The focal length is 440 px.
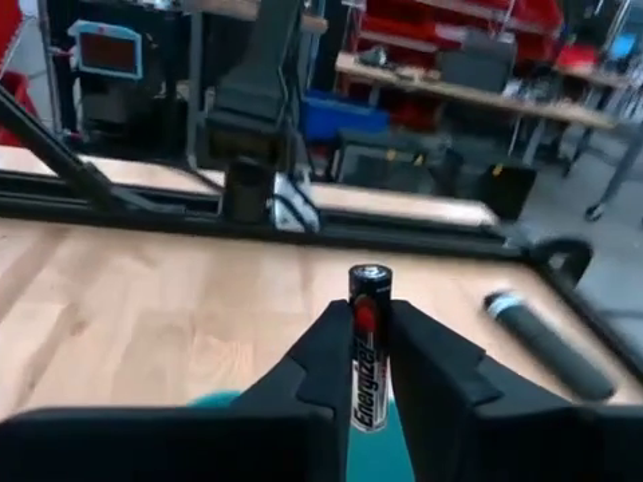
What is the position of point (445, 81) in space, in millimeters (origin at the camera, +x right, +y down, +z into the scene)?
(798, -1029, 2782)

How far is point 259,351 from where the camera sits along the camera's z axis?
344 mm

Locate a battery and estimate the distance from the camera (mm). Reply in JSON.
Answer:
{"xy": [369, 334], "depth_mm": 103}

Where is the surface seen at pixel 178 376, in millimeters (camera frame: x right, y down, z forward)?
(-101, 96, 308)

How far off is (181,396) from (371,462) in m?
0.136

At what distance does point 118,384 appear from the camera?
293mm

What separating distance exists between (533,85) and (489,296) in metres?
2.950

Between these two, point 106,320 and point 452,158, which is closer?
point 106,320

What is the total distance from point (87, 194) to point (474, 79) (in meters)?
2.812

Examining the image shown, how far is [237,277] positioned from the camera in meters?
0.423

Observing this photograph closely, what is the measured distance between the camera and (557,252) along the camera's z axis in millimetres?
549

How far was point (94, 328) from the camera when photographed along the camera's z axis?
13.10 inches

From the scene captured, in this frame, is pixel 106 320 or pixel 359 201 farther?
pixel 359 201

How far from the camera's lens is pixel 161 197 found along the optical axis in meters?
0.508

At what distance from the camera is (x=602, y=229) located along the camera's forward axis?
10.246 ft

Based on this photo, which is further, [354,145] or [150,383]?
[354,145]

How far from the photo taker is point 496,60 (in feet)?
9.030

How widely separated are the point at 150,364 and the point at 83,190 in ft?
0.726
